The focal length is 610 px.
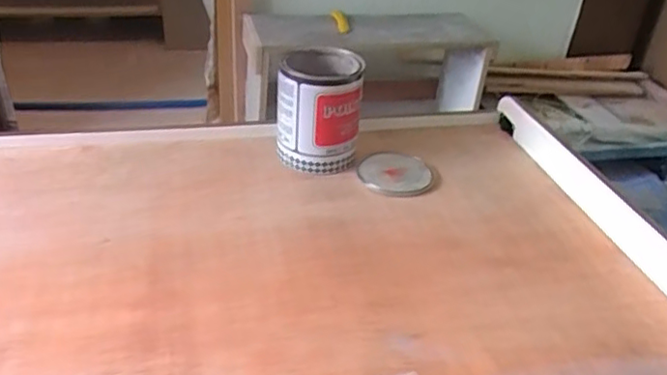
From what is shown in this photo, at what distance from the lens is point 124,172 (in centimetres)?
114.1

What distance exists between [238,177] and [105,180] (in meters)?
0.241

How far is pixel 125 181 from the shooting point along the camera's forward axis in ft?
3.645

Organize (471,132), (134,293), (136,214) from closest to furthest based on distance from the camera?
(134,293) < (136,214) < (471,132)

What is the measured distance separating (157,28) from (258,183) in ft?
5.339

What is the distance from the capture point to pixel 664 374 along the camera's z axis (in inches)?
32.10

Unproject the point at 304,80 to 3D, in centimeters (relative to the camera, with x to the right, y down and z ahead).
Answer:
(-5.0, -18.8, 106.3)

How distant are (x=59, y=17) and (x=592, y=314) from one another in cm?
242.4

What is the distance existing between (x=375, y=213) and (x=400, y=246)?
103mm

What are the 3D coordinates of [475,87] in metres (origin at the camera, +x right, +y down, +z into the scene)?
(0.415, -0.293, 1.775)

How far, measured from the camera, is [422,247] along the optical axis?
3.363 ft

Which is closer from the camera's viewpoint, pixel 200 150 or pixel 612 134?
pixel 200 150

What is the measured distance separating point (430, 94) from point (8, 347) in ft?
5.158

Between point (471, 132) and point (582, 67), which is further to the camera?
point (582, 67)

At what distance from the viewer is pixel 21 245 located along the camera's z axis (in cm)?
97.0

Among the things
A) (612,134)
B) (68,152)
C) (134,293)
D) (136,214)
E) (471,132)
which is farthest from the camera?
(612,134)

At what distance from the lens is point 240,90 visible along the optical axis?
186.0 centimetres

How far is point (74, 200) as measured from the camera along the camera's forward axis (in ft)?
3.534

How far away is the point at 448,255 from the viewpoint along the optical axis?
1.003 metres

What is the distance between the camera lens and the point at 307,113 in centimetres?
111.4

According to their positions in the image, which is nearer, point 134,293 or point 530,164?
point 134,293

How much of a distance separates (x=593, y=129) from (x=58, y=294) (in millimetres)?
1498

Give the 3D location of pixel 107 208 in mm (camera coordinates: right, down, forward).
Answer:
(-396, 36, 1063)
